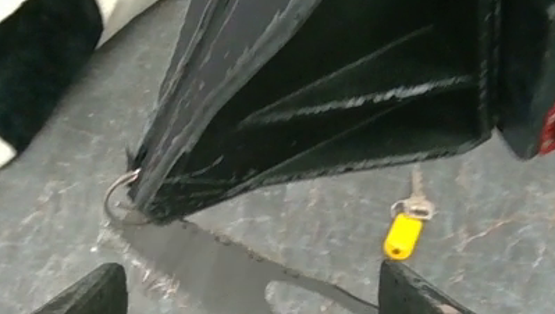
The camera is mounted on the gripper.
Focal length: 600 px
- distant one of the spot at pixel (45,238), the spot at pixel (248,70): spot at pixel (45,238)
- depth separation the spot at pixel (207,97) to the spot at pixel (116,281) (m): 0.020
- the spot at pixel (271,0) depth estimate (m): 0.095
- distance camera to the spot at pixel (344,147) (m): 0.135
